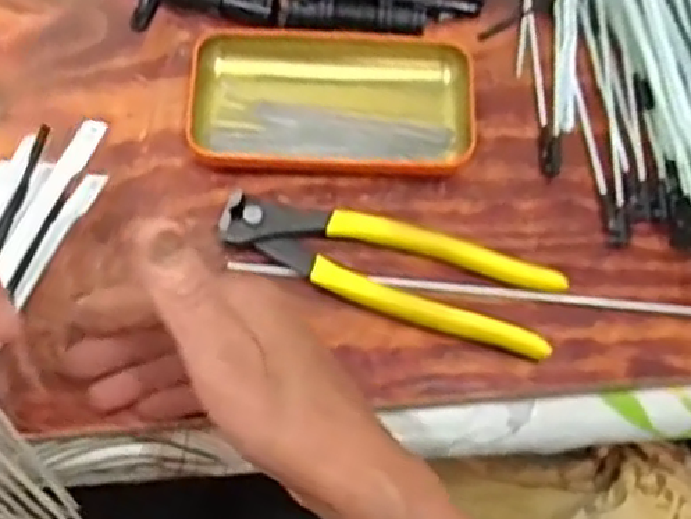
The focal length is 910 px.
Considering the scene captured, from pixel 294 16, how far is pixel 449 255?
158 mm

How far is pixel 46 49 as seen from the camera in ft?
1.63

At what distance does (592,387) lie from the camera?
1.420ft

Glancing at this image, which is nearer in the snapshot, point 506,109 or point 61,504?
point 61,504

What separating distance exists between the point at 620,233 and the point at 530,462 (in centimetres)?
18.7

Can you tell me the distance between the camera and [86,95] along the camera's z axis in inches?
19.11

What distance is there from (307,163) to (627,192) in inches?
6.42

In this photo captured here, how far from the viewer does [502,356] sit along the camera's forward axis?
43.5cm

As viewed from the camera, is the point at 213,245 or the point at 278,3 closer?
the point at 213,245

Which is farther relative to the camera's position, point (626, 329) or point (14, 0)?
point (14, 0)

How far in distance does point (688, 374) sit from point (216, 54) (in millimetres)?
288

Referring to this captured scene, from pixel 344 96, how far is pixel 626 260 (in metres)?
0.17

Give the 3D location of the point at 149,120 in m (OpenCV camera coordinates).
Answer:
(-0.104, -0.073, 0.479)

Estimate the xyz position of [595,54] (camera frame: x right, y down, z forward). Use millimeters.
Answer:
(135, -110, 503)

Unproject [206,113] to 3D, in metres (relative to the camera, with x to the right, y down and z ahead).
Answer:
(-0.073, -0.076, 0.476)

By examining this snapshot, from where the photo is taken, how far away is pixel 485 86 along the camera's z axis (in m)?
0.50

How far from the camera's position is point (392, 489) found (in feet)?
1.03

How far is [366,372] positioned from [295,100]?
0.16 meters

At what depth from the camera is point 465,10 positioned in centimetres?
52.2

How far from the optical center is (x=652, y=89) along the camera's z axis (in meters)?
0.48

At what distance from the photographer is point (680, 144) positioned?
46.4 cm
